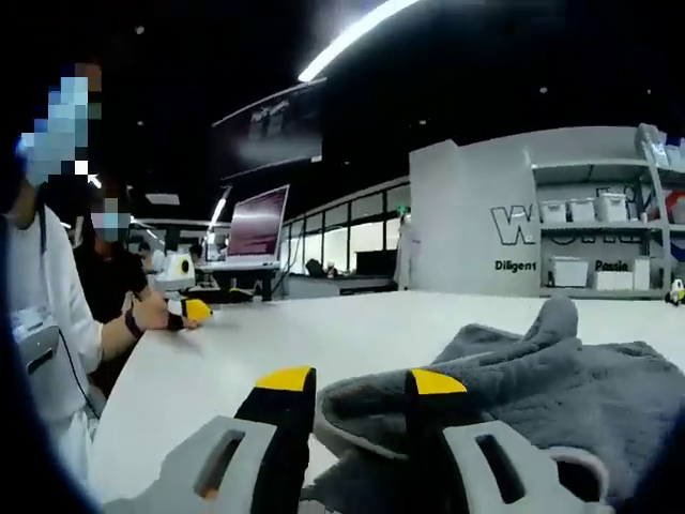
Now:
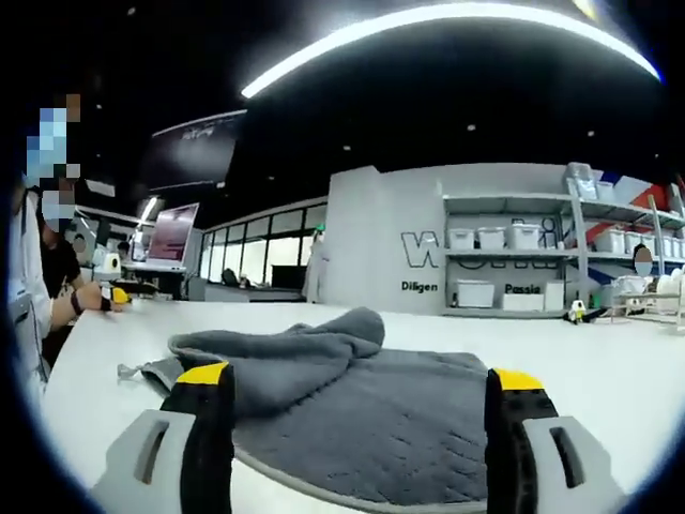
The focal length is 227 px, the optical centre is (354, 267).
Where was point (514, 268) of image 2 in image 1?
[603, 243]
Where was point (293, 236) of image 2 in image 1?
[376, 220]
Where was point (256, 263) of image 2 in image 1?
[339, 252]
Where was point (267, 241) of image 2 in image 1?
[348, 228]
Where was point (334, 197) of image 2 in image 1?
[416, 176]
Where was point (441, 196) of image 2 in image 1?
[530, 166]
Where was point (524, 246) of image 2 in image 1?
[615, 218]
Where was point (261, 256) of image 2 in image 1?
[343, 244]
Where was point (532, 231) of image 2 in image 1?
[619, 201]
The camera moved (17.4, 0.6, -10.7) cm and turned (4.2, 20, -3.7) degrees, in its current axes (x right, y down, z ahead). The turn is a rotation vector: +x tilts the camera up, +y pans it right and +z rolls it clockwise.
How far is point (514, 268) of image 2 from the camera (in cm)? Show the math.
Same point in image 1: (603, 243)
Lens distortion: too large to triangulate
Estimated depth ≈ 215.5 cm
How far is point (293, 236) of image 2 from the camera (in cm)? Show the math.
Same point in image 1: (376, 220)
Lens distortion: small
Corrected for the turn = (376, 220) rotated by (-4.2, -20, 3.7) degrees = (298, 235)
Shift in x = 298 − 293 = 5 px, too small to triangulate
Estimated depth ≈ 447.0 cm
